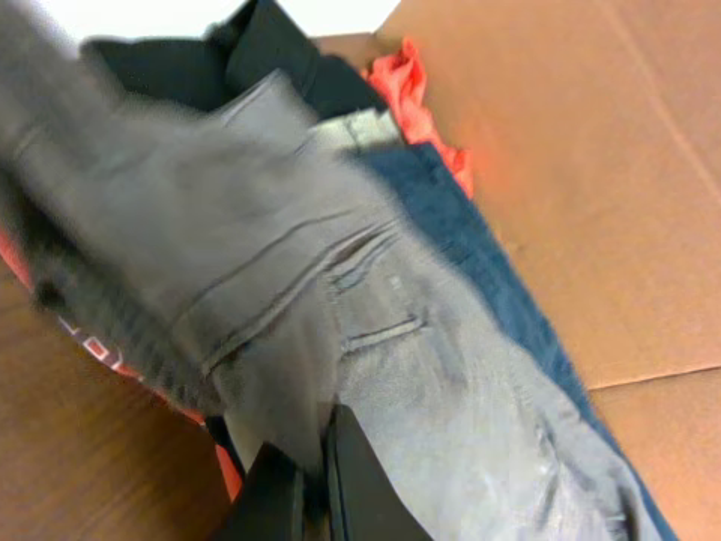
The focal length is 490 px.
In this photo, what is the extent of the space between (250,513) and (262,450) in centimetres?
1.6

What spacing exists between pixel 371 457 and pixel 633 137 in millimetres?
399

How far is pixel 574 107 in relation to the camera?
40.9cm

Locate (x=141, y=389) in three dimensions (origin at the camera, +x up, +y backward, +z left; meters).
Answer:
(-0.064, -0.251, 0.118)

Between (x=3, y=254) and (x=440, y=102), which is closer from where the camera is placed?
(x=3, y=254)

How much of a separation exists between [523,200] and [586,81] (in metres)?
0.108

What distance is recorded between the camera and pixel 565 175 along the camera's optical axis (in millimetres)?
431

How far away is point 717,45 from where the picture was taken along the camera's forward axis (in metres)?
0.346

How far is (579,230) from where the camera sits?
440 millimetres

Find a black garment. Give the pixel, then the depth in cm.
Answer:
[265, 54], 33.5 cm

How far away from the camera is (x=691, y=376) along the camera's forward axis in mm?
425

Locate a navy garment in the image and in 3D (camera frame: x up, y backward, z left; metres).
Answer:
[482,254], at (0.012, -0.382, -0.092)

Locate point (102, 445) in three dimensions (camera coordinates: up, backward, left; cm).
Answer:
(-8.8, -23.2, 12.9)

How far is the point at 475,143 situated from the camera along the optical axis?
0.471 m

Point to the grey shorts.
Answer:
[287,286]

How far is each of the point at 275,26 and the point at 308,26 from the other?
88 millimetres

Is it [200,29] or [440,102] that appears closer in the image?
[200,29]

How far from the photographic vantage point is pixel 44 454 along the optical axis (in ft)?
0.708

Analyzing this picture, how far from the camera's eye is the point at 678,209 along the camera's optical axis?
0.390 m

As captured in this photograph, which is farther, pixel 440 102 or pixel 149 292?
pixel 440 102
